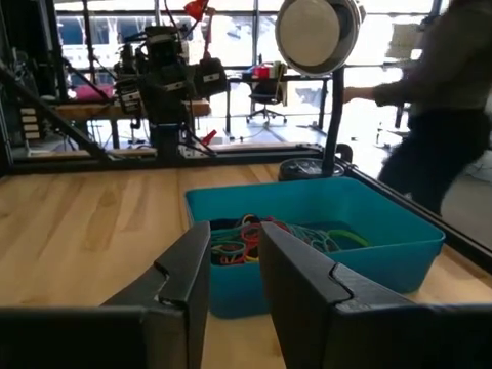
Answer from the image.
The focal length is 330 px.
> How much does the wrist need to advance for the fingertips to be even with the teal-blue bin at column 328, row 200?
~367 millimetres
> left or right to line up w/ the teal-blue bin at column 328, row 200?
right
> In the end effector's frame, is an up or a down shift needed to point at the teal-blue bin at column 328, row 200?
down
